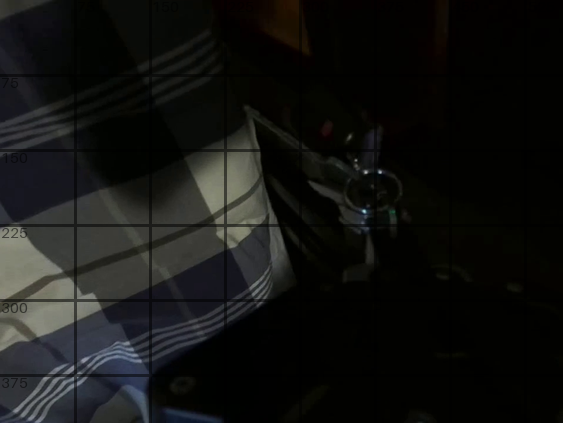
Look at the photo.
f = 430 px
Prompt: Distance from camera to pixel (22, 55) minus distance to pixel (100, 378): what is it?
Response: -9.4 in

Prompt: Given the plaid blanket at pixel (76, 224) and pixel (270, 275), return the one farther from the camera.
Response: Pixel (270, 275)

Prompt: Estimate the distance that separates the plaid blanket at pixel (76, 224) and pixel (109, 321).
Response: 5.6 in

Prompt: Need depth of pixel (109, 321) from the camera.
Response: 19.6 in

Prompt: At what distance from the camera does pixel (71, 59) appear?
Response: 12.7 in

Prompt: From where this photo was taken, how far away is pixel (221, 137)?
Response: 16.7 in

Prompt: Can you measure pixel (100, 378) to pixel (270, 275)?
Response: 9.6 in

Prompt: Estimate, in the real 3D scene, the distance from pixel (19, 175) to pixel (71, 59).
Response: 4.5 in

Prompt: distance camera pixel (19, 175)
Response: 14.6 in

